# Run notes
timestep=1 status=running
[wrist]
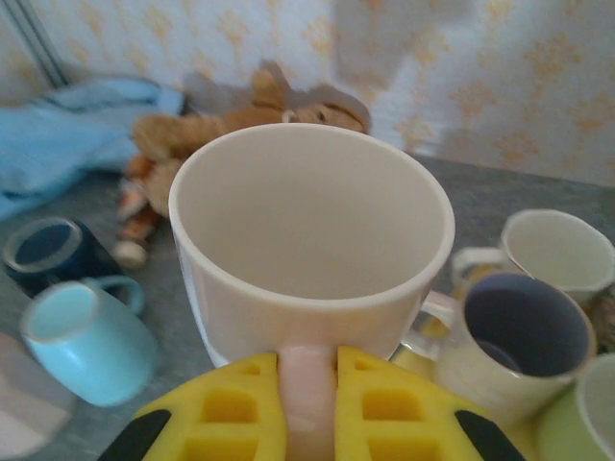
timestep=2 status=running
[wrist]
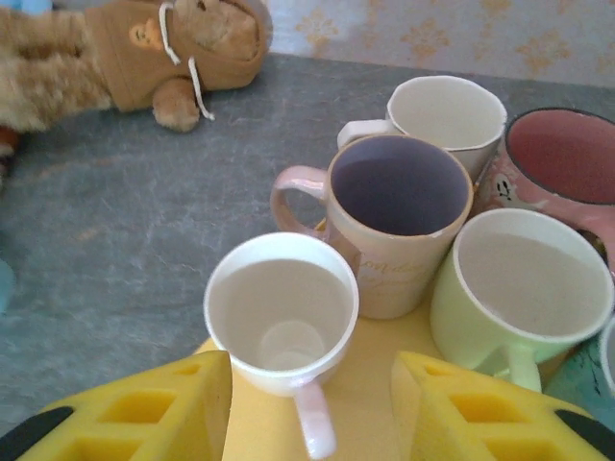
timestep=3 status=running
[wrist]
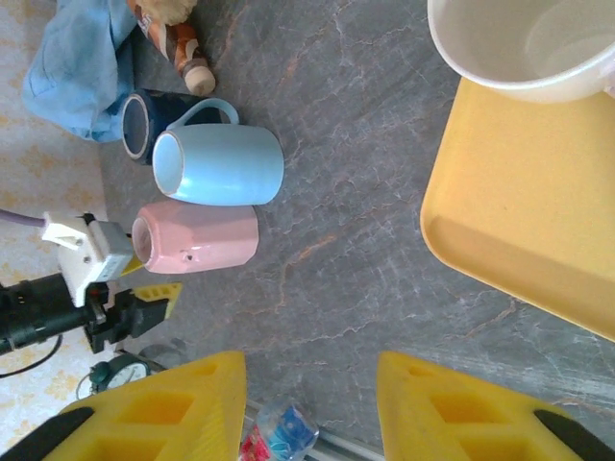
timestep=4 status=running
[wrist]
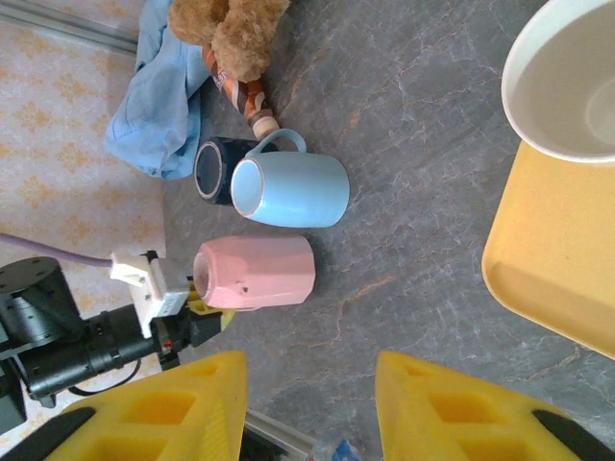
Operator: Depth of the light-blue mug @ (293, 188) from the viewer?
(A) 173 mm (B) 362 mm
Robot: B
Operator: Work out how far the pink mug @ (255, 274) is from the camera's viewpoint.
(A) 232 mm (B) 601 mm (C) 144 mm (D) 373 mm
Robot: D
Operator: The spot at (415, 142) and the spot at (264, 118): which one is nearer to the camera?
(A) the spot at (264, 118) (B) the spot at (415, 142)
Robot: B
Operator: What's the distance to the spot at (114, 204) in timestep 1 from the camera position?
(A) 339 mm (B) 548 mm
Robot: B
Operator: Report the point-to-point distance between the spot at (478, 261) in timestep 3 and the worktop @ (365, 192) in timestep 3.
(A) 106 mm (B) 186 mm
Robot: A
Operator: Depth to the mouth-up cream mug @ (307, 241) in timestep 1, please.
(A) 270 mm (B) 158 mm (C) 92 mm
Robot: B
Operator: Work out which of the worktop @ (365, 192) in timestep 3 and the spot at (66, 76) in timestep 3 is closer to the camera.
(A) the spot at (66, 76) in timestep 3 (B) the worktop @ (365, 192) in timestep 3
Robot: B
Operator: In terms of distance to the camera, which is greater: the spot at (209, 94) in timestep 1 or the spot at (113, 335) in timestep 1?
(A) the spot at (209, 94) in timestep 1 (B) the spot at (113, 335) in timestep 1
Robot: A
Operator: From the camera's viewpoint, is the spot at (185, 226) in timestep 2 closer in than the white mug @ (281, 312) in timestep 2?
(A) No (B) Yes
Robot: A
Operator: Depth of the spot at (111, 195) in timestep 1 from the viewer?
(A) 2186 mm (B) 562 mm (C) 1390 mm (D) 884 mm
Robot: B
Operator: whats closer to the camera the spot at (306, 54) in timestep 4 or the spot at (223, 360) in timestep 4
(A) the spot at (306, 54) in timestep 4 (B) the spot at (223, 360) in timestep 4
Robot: B
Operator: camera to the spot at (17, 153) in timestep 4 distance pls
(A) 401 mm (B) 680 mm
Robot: B
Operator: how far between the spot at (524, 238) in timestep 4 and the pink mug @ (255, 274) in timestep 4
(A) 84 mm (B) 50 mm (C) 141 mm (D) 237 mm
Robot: D
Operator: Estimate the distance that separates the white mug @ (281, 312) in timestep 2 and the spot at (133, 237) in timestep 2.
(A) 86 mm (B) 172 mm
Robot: B
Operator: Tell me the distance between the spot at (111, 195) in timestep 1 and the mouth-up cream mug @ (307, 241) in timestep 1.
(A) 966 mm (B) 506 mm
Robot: B
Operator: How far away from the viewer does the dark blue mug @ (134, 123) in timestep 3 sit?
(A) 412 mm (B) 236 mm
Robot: A
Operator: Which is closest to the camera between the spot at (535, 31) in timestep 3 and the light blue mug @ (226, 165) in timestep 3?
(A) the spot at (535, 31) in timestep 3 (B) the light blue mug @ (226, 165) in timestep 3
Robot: A
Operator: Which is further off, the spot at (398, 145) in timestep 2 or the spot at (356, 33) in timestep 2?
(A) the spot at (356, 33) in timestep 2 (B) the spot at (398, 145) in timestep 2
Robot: A
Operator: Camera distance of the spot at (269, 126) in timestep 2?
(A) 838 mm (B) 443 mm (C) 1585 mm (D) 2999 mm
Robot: B
